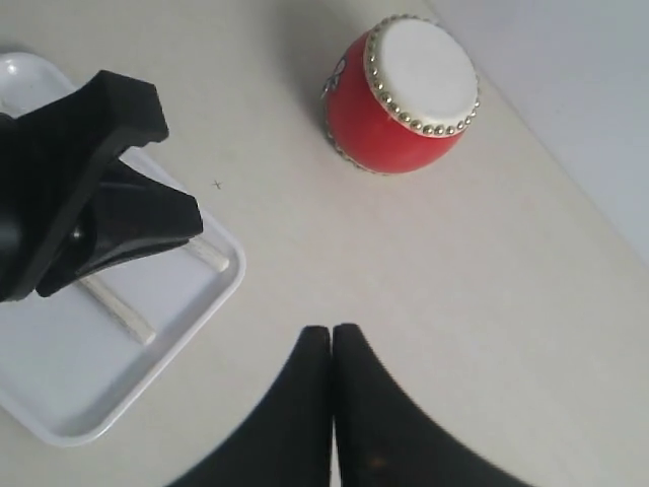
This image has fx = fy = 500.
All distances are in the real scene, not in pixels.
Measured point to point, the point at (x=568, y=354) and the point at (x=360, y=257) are 10.4 inches apart.
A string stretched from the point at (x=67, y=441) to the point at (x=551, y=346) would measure 18.3 inches.
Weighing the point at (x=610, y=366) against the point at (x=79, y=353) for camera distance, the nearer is the point at (x=79, y=353).
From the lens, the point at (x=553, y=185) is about 24.7 inches away.
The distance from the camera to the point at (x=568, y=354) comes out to 21.6 inches.
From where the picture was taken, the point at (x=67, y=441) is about 13.6 inches away.
